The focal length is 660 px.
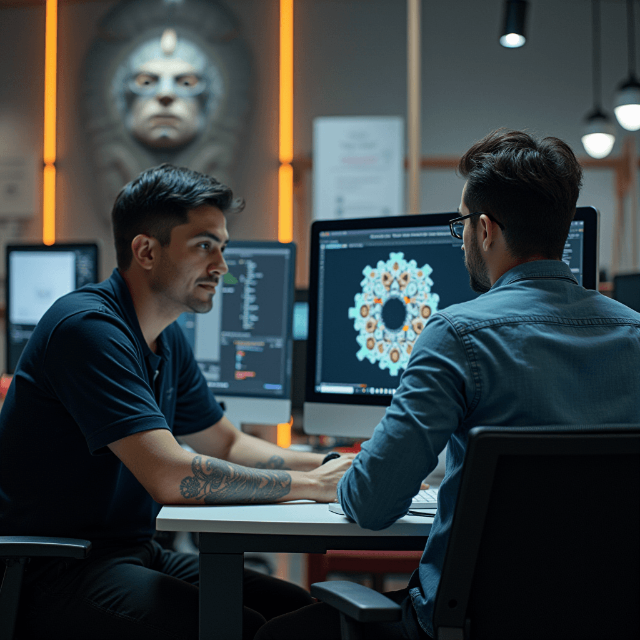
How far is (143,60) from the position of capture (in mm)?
4555

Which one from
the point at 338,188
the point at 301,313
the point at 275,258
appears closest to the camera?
the point at 275,258

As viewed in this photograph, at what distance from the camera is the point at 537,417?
862 mm

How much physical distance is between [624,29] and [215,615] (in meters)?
4.91

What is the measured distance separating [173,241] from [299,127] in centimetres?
331

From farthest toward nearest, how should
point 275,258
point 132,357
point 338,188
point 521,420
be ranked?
point 338,188 > point 275,258 > point 132,357 > point 521,420

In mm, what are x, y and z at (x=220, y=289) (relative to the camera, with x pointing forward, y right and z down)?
(1881, -282, -88)

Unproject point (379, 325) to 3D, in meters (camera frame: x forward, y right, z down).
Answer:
(1.51, 0.14, 0.01)

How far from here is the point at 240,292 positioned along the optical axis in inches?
73.5

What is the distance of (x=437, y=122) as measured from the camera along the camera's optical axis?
4582mm

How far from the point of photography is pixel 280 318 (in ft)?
6.04

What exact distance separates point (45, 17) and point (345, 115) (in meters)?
2.27

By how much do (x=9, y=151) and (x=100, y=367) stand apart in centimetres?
426

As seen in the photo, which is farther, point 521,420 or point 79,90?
point 79,90

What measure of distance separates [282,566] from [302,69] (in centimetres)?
326

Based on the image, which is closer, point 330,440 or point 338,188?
point 330,440

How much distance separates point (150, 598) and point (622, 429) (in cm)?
81

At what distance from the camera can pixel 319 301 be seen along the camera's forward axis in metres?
1.57

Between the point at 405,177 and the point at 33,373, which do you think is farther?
the point at 405,177

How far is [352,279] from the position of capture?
1548 mm

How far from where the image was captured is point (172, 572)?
1.39m

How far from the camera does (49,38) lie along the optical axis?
15.3 ft

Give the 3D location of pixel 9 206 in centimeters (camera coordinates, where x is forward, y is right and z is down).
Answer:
(470, -221, -81)
